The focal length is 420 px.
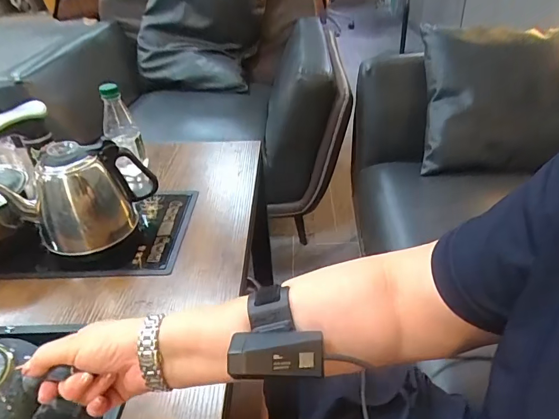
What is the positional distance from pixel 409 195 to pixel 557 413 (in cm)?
87.1

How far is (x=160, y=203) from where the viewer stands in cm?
73.9

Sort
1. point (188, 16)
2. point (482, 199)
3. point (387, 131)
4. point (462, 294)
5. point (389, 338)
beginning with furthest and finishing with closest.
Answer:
point (188, 16), point (387, 131), point (482, 199), point (389, 338), point (462, 294)

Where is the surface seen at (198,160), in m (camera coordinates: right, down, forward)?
(-0.166, -0.102, 0.870)

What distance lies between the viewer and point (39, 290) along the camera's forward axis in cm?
59.9

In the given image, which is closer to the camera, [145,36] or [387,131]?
[387,131]

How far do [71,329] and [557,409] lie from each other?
1.692 ft

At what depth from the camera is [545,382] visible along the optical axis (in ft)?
0.66

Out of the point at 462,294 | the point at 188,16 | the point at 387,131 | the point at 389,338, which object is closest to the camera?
the point at 462,294

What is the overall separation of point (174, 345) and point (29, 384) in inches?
6.00

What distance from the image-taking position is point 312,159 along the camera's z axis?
1.45 meters

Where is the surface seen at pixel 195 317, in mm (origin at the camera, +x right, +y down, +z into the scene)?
(-69, 89, 346)

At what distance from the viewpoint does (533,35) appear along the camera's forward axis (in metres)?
1.10

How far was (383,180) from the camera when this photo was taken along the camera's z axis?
42.52 inches

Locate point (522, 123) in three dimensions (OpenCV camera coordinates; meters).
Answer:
(0.637, -0.224, 1.056)

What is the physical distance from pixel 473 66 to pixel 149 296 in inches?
36.89

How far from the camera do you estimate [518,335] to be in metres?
0.22

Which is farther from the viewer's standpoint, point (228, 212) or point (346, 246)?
point (346, 246)

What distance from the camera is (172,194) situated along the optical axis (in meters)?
0.76

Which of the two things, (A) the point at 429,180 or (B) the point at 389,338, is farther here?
(A) the point at 429,180

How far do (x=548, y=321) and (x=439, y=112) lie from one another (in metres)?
0.91

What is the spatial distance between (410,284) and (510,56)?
98.7 cm

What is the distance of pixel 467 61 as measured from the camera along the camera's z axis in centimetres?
102.4
